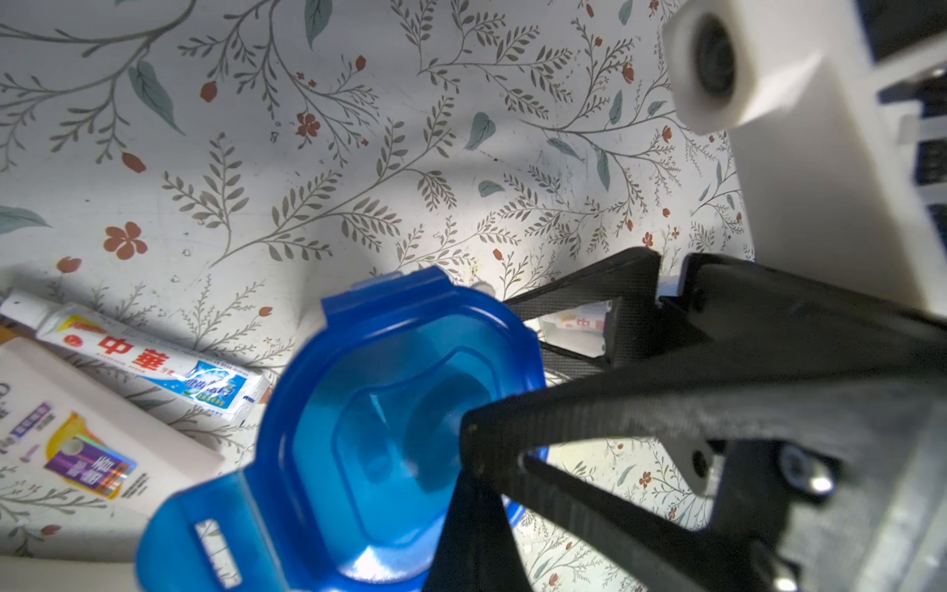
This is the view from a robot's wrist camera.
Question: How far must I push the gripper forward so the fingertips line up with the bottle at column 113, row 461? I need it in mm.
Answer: 41

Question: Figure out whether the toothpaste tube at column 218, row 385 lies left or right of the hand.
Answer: left

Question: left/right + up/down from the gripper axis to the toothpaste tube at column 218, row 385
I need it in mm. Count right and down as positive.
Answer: -138, 34

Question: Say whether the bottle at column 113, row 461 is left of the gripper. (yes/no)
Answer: Yes

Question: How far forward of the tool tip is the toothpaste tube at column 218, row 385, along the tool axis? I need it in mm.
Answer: 79

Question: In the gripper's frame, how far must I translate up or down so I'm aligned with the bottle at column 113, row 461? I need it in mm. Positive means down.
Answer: 43

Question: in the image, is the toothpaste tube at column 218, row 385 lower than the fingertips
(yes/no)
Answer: No

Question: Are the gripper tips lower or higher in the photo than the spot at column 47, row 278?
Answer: Lower

